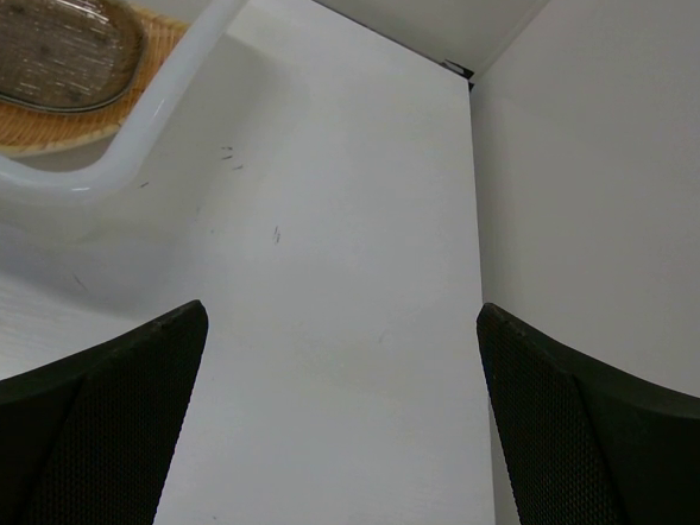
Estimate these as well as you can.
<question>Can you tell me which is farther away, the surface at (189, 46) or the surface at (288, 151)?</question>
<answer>The surface at (288, 151).</answer>
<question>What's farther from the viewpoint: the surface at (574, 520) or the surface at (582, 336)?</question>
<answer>The surface at (582, 336).</answer>
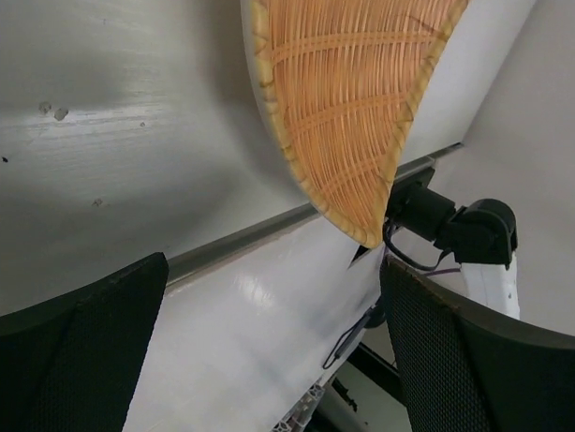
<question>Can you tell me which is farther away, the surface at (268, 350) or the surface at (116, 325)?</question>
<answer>The surface at (268, 350).</answer>
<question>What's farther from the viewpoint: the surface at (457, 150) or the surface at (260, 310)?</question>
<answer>The surface at (457, 150).</answer>
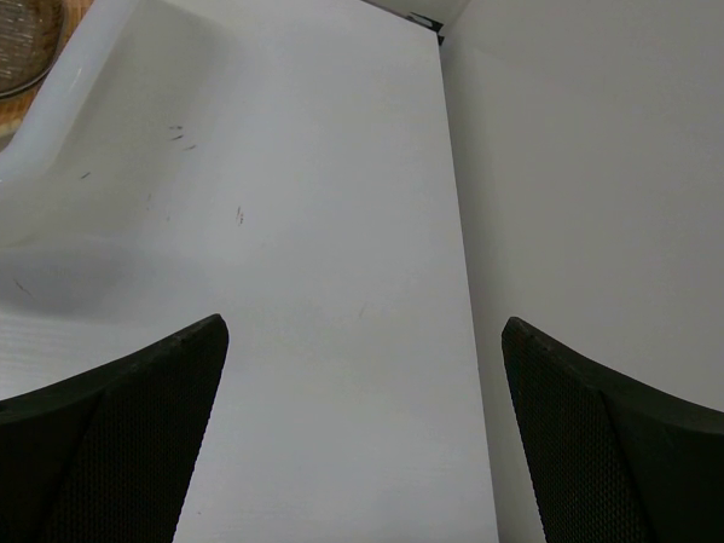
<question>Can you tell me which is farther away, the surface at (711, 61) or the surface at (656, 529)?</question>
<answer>The surface at (711, 61).</answer>
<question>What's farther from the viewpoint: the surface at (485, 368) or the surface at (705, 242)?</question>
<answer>The surface at (485, 368).</answer>
